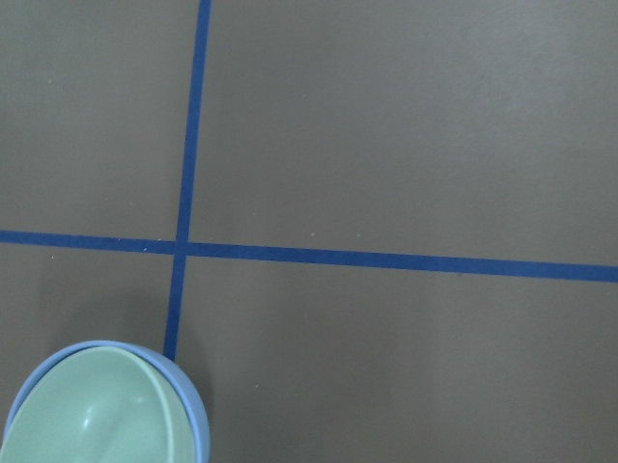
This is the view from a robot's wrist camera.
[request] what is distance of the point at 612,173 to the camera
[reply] 28.6 centimeters
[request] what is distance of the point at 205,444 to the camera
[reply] 26.6 centimeters
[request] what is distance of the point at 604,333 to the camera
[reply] 27.8 centimeters
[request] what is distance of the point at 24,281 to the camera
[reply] 35.4 centimeters
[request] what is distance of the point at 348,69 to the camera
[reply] 32.5 centimeters
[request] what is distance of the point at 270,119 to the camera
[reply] 33.2 centimeters
